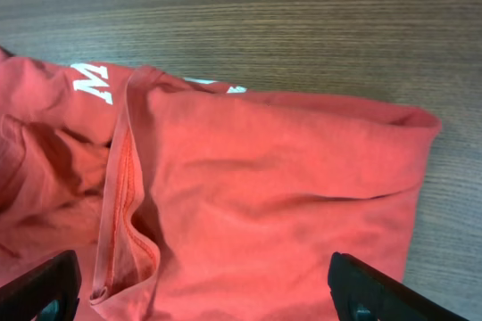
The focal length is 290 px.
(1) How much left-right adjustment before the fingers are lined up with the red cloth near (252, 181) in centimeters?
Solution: right: 2.8
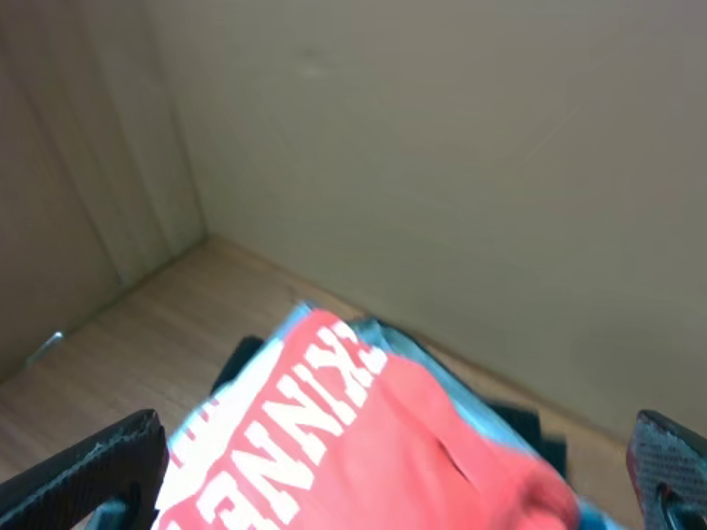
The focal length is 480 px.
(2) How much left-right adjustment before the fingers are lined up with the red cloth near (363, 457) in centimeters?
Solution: left: 1.9
